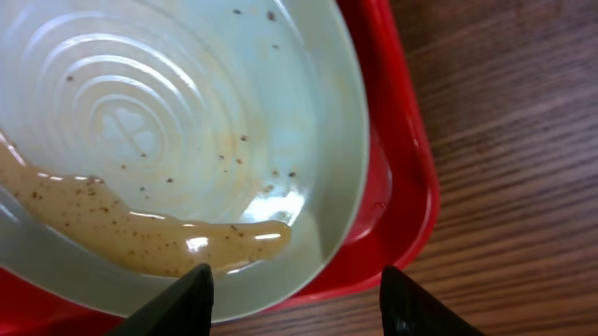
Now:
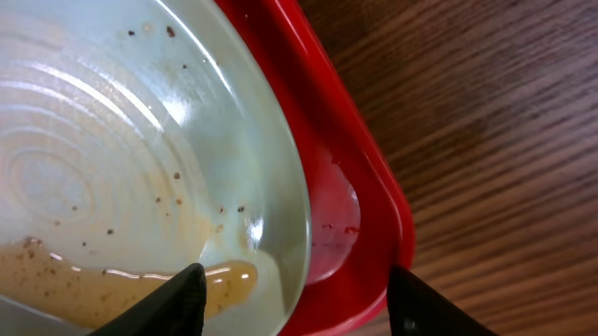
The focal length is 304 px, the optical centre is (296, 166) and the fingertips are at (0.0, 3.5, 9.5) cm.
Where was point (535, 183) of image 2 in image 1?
[535, 184]
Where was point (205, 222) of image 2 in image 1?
[258, 181]
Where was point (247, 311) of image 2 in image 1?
[277, 265]
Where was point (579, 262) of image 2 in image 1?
[557, 254]
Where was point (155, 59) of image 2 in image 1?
[251, 36]
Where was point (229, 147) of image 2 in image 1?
[296, 119]
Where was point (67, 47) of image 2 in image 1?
[177, 14]
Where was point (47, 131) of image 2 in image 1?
[139, 83]
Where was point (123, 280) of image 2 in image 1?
[168, 225]
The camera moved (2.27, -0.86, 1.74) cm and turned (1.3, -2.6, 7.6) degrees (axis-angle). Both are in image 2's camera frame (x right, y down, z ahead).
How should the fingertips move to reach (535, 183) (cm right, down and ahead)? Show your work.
Same point in image 1: (535, 184)
Lens distortion: small
Without the rotation = (535, 184) rotated by (-1.3, 2.6, -7.6) degrees = (559, 158)
Shift in y = 158 - 183 = -25 px
Pixels from centre = 158 - 166 = -8 px
Depth = (focal length * move down - pixels from centre * move ahead) / shift = (304 * (-0.86) - (-8) * 1.74) / (-25) = (-261.44 - (-13.92)) / (-25) = -247.52 / (-25) = 9.9 cm
Right of the camera = (x - centre x) * depth / focal length = (535 - 296) * 9.9 / 304 = 7.8 cm
Down from the camera = (y - centre y) * depth / focal length = (183 - 166) * 9.9 / 304 = 0.6 cm
Offset = (right, down, depth) - fingertips = (7.8, 0.6, 9.9) - (0.0, 3.5, 9.5) = (7.8, -2.9, 0.4) cm
Between the fingers? no
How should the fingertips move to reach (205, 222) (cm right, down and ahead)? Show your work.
Same point in image 1: (258, 181)
Lens distortion: small
Without the rotation = (258, 181) rotated by (-1.3, 2.6, -7.6) degrees = (275, 192)
Shift in x = 275 - 205 = 70 px
Pixels from centre = 275 - 296 = -21 px
Depth = (focal length * move right - pixels from centre * move ahead) / shift = (304 * 2.27 - (-21) * 1.74) / 70 = (690.08 - (-36.54)) / 70 = 726.62 / 70 = 10.4 cm
Right of the camera = (x - centre x) * depth / focal length = (205 - 296) * 10.4 / 304 = -3.1 cm
Down from the camera = (y - centre y) * depth / focal length = (222 - 166) * 10.4 / 304 = 1.9 cm
Offset = (right, down, depth) - fingertips = (-3.1, 1.9, 10.4) - (0.0, 3.5, 9.5) = (-3.1, -1.6, 0.9) cm
Between the fingers? maybe
